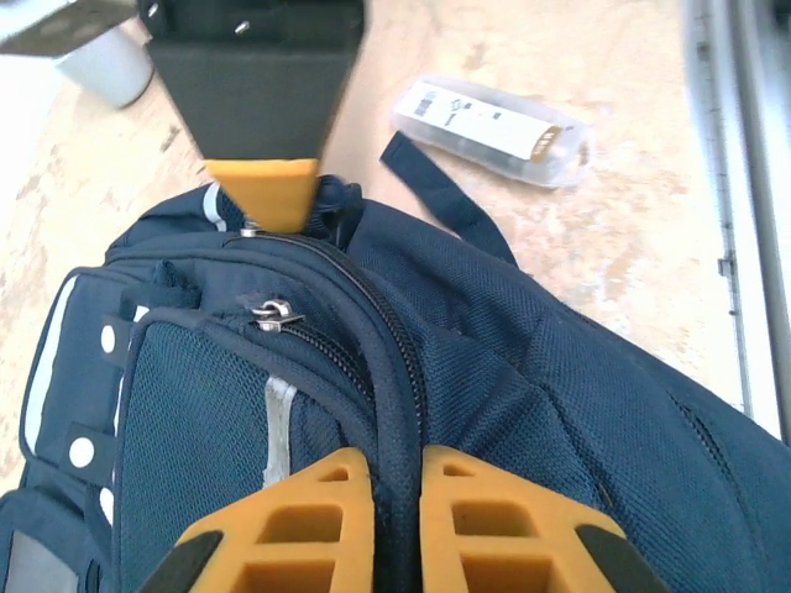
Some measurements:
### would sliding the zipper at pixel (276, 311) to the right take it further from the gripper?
No.

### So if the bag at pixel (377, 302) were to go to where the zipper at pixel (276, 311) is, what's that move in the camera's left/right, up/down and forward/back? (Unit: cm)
left: 2.8 / down: 0.3 / forward: 1.3

